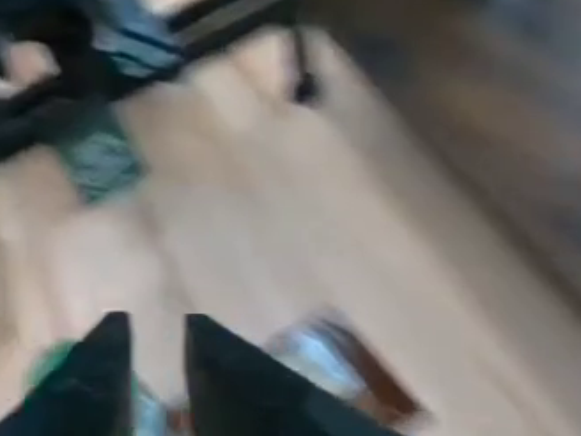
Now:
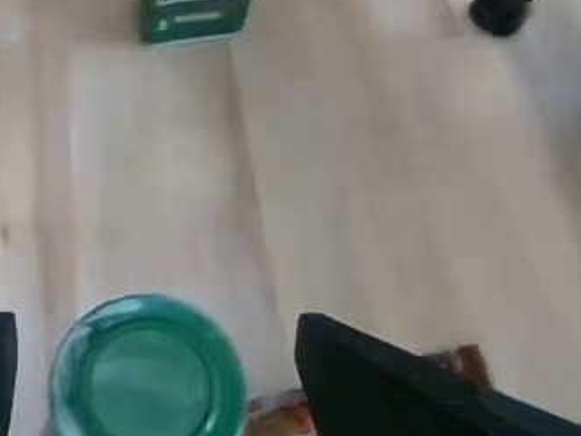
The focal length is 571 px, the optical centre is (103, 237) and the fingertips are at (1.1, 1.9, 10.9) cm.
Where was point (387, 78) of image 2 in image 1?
[245, 161]
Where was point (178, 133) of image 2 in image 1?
[125, 255]
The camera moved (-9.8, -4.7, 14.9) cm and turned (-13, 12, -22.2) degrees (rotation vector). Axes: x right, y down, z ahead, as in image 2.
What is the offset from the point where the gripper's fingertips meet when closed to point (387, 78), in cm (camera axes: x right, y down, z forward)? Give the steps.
In image 1: (245, 161)
Lens distortion: small
Corrected for the turn = (245, 161) rotated by (13, -12, 22.2) degrees = (172, 69)
Shift in x = 172 − 387 = -215 px
Pixels from centre = 172 − 103 = 69 px
Depth = (focal length × move right − pixels from centre × move ahead) ÷ shift = (571 × (-9.8) − 69 × 14.9) ÷ (-215) = (-5595.8 − 1028.1) ÷ (-215) = -6623.9 ÷ (-215) = 30.8 cm
Right of the camera ≈ 15.5 cm
Down from the camera ≈ -8.7 cm
From the fingertips = (right, down, depth) − fingertips = (15.5, -8.7, 30.8) − (1.1, 1.9, 10.9) = (14.4, -10.6, 19.9) cm
Between the fingers? no
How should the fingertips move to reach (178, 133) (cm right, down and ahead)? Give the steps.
In image 1: (125, 255)
Lens distortion: small
Corrected for the turn = (125, 255) rotated by (13, -12, 22.2) degrees = (23, 110)
Shift in x = 23 − 178 = -155 px
Pixels from centre = 23 − 103 = -80 px
Depth = (focal length × move right − pixels from centre × move ahead) ÷ shift = (571 × (-9.8) − (-80) × 14.9) ÷ (-155) = (-5595.8 − (-1192)) ÷ (-155) = -4403.8 ÷ (-155) = 28.4 cm
Right of the camera = (x − centre x) × depth ÷ focal length = (178 − 103) × 28.4 ÷ 571 = 3.7 cm
Down from the camera = (y − centre y) × depth ÷ focal length = (133 − 237) × 28.4 ÷ 571 = -5.2 cm
From the fingertips = (right, down, depth) − fingertips = (3.7, -5.2, 28.4) − (1.1, 1.9, 10.9) = (2.6, -7.1, 17.5) cm
Between the fingers? no
